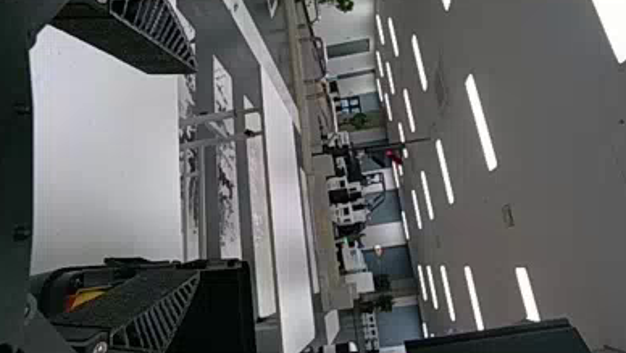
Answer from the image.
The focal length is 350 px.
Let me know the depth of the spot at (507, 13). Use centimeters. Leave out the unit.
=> 334.1
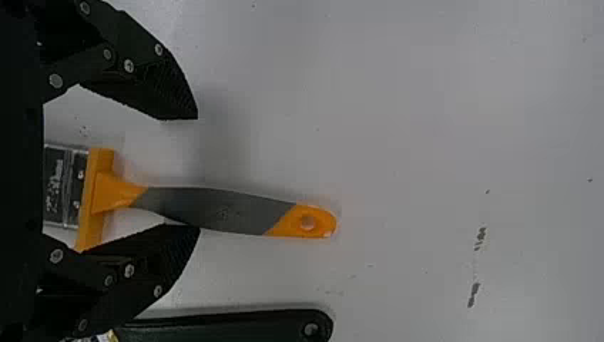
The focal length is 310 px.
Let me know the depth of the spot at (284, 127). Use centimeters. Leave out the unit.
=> 18.7
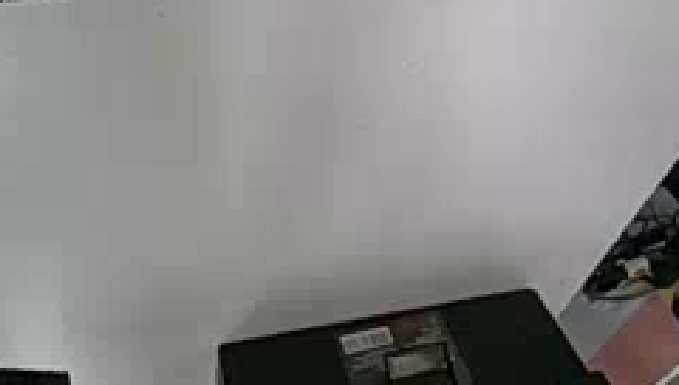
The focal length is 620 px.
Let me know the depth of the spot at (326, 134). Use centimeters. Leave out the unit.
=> 40.1
